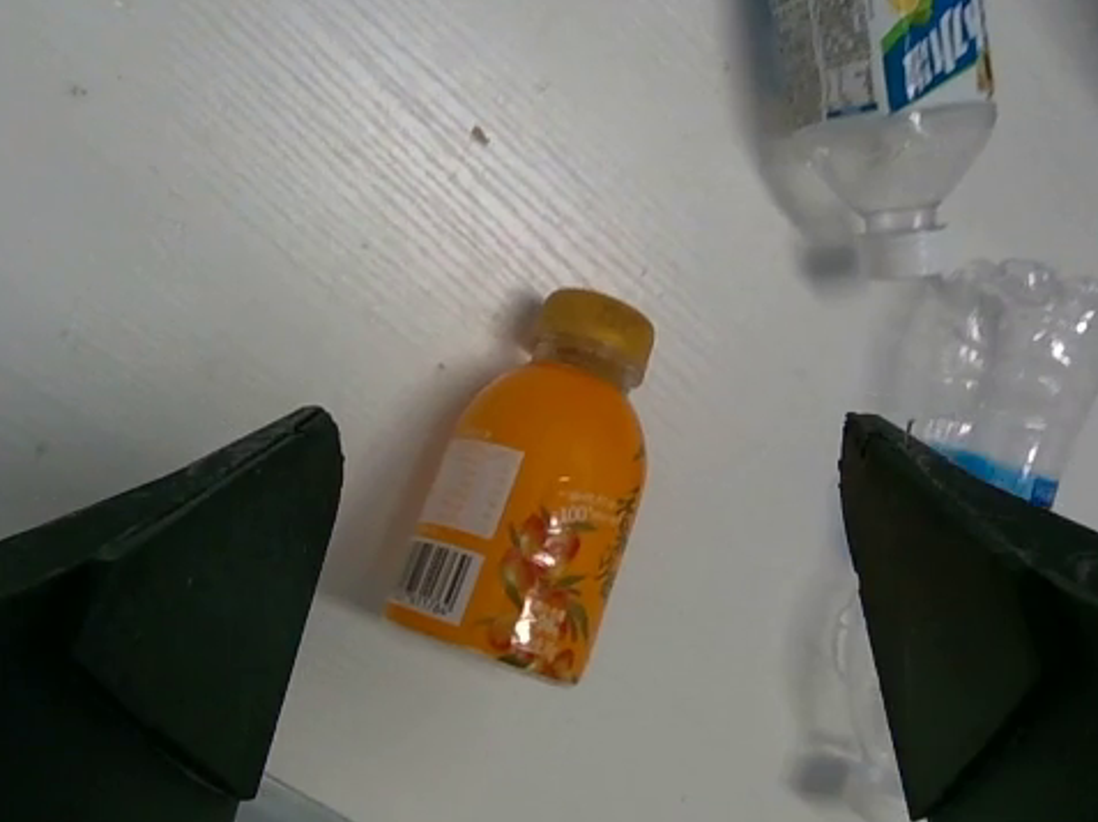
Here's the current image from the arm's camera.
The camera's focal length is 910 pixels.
Operator: Scanning sideways across the image, starting from which edge, left or right, would the white cap at pixel (894, 254) turn up sooner?
Robot: Right.
Operator: Mirror the photo across its vertical centre line. From the bottle at pixel (530, 507), which way is the white cap at pixel (894, 254) now, left or right?
Robot: Left.
Operator: If a scanner read this picture from top to bottom, which of the bottle at pixel (530, 507) or the white cap at pixel (894, 254) would get scanned first?
Robot: The white cap.
